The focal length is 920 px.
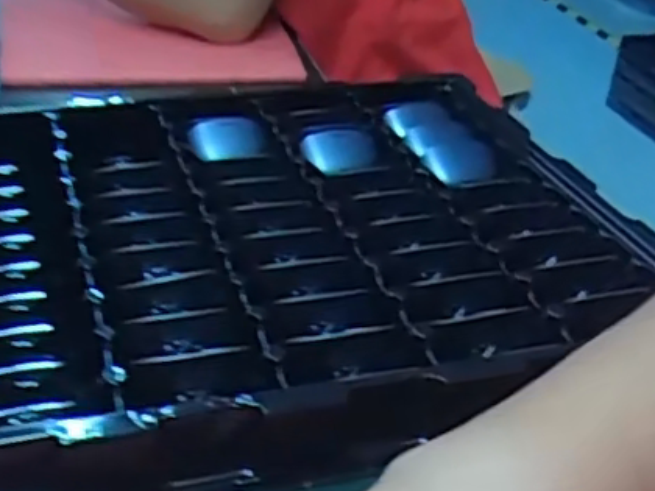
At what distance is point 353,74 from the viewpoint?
3.259ft

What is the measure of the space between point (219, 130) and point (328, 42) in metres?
0.37

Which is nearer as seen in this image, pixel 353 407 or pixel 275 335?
pixel 353 407

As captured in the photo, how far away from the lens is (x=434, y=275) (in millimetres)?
497

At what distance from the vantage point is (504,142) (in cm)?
63.0

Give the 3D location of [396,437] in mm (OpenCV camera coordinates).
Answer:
(30, 83, 401)

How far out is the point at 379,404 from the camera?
39.0 cm

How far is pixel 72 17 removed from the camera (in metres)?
0.94

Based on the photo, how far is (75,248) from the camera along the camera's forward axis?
481 mm

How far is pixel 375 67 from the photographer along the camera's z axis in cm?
99.2

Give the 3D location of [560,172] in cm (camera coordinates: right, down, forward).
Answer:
(14.5, -4.5, 58.1)

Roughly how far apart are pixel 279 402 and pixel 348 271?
0.12 m

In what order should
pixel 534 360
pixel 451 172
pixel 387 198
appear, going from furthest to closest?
pixel 451 172, pixel 387 198, pixel 534 360

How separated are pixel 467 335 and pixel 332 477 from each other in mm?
98

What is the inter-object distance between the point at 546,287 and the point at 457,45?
602 millimetres

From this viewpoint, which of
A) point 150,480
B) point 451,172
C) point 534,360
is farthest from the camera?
point 451,172

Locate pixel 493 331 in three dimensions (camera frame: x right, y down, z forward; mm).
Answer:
(80, 41, 446)

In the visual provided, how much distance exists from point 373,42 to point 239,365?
24.60 inches

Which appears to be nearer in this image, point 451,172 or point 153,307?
point 153,307

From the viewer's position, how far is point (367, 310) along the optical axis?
0.46 metres

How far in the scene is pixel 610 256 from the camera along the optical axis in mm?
510

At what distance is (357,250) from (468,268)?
6.1cm

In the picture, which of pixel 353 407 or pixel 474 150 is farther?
pixel 474 150
